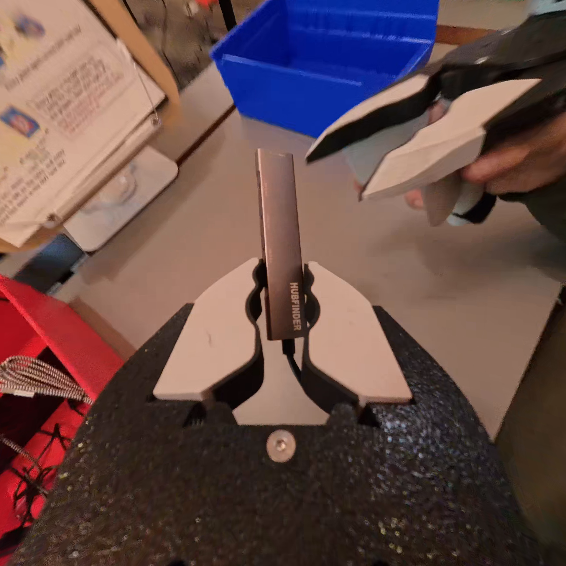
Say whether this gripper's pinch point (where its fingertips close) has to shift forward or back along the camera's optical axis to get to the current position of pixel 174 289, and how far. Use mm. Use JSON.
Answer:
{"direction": "forward", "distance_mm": 209}

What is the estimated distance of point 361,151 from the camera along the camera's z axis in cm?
17.6

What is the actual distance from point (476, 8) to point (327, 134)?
0.60 metres

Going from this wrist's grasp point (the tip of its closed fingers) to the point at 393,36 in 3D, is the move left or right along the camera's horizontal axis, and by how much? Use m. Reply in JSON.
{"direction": "right", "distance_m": 0.182}

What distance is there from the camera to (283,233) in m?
0.12

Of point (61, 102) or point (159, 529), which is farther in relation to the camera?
point (61, 102)

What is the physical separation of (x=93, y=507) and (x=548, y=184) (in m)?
0.29

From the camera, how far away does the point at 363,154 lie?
178mm

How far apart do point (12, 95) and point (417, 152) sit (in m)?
0.43

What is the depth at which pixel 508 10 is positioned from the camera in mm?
420

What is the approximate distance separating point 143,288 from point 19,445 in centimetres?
23.3

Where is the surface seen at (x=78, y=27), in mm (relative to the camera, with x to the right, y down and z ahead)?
(-247, -308, 287)

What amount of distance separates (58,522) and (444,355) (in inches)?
11.77

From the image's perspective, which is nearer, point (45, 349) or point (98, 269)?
point (45, 349)

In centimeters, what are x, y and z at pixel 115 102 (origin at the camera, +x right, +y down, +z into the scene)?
(-22.6, -24.4, 32.0)

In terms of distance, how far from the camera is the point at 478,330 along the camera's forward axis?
25.4 cm

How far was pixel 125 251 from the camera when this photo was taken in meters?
0.40

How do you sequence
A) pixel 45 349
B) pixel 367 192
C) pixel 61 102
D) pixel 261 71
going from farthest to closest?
pixel 261 71 > pixel 61 102 > pixel 45 349 > pixel 367 192

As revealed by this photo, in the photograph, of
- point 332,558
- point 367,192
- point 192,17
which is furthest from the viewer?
point 192,17

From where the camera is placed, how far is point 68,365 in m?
0.22

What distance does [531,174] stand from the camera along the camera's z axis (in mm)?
165

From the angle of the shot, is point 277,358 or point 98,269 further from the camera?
point 98,269

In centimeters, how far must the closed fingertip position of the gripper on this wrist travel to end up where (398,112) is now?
12.9

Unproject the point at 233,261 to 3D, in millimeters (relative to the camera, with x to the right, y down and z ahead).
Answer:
(-73, -32, 351)

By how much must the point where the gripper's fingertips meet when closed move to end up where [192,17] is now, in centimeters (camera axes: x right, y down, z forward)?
(-90.5, -263.0, 222.2)

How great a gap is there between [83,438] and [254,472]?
4.1cm

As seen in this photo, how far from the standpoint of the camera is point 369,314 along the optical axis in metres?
0.09
